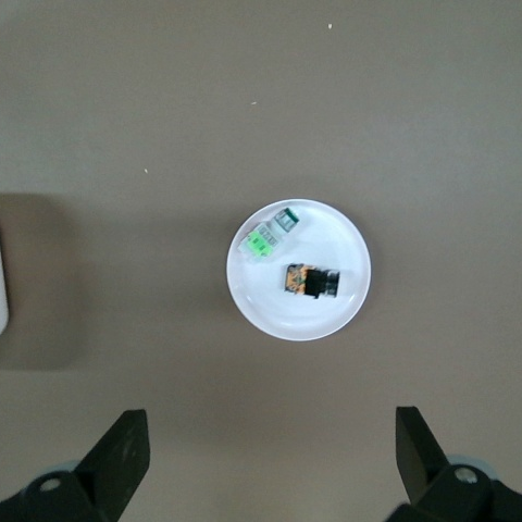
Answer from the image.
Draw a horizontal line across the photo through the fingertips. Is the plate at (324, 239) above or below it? above
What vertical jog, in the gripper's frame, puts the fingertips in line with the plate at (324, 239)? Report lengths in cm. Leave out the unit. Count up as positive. 4.5
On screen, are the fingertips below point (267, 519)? no
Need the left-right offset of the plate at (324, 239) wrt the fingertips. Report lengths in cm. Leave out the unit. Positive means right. 4.7
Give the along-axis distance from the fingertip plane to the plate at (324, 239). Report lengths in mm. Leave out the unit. 388
